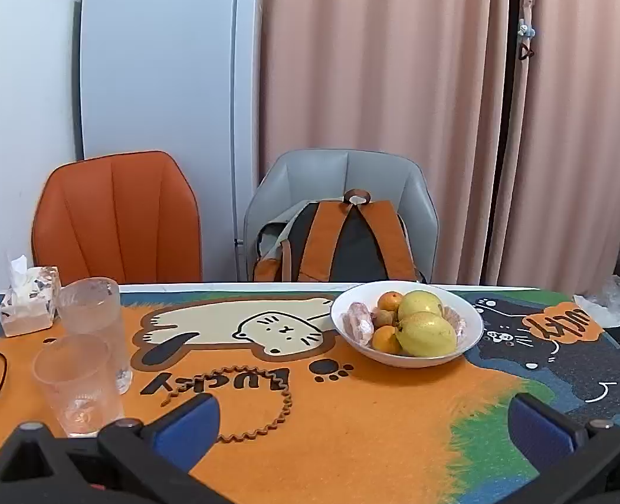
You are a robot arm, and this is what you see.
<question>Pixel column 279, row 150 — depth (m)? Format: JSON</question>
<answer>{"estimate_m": 1.748}</answer>
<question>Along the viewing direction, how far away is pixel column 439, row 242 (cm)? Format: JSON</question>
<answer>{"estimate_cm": 191.4}</answer>
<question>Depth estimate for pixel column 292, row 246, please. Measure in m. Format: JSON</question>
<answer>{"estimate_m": 1.005}</answer>
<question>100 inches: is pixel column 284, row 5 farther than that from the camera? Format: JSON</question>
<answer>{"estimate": false}</answer>
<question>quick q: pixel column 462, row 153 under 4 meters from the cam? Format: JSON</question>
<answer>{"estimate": true}</answer>
